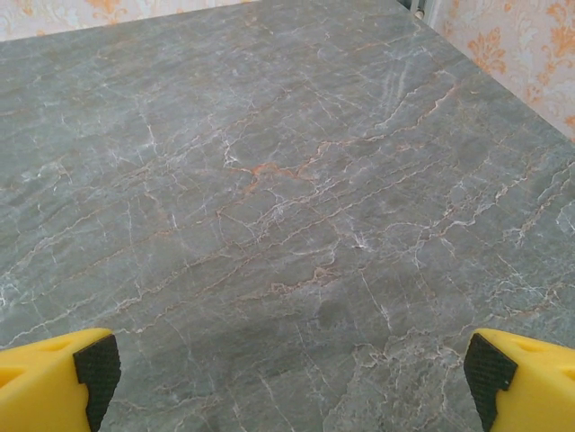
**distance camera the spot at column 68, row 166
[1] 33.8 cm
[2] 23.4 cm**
[2] 23.4 cm

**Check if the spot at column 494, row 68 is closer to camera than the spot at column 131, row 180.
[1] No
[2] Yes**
[1] No

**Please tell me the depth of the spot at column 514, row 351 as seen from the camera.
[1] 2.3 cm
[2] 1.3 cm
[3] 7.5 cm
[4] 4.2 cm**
[3] 7.5 cm

